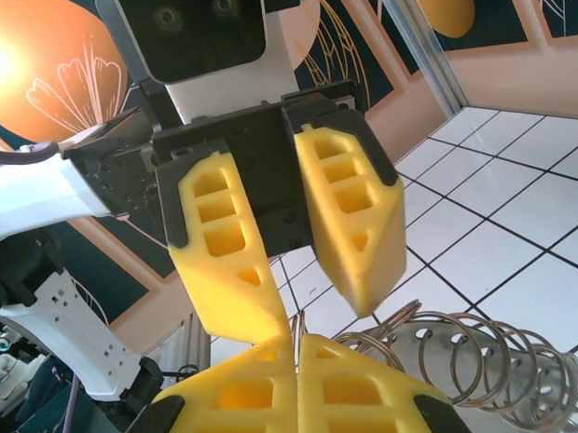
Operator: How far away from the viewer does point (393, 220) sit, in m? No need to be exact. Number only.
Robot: 0.10
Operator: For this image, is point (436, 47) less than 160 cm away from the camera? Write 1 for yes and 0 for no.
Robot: 1
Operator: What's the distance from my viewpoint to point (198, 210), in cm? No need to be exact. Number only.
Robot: 11
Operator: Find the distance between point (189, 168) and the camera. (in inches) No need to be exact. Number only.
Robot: 5
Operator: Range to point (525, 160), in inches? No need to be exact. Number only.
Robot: 21
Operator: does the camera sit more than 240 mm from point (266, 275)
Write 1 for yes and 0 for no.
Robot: 0
